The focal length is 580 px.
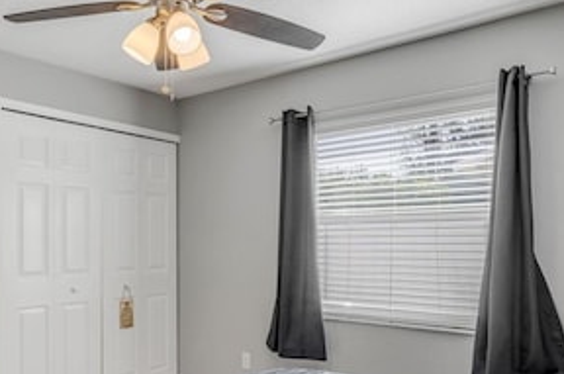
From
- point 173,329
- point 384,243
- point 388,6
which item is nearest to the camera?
point 388,6

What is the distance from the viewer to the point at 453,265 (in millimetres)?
3324

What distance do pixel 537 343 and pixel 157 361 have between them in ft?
8.85

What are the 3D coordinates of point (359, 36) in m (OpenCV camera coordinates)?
(0.42, -0.84, 3.42)

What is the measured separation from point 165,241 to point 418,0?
253 cm

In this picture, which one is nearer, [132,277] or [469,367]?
[469,367]

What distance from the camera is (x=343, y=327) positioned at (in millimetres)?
3697

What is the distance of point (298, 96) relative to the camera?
3.99 meters

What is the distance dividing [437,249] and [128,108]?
7.86 feet

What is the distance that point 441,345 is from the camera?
10.8 ft

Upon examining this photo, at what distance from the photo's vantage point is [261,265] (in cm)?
406

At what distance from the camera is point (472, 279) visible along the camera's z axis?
10.6 feet

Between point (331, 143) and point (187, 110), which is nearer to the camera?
point (331, 143)

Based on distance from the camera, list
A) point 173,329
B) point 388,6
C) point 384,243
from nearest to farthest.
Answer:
point 388,6, point 384,243, point 173,329

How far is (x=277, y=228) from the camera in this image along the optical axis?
13.2 ft

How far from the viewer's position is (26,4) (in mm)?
2828

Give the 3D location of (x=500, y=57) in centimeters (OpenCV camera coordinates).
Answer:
(114, -66, 325)

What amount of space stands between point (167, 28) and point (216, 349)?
110 inches

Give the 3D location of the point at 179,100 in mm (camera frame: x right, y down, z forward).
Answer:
(-846, -685, 4696)

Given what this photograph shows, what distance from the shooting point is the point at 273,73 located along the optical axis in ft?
13.3

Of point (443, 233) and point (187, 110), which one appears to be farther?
point (187, 110)

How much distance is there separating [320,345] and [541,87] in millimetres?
1935

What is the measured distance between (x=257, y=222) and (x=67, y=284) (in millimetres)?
1385
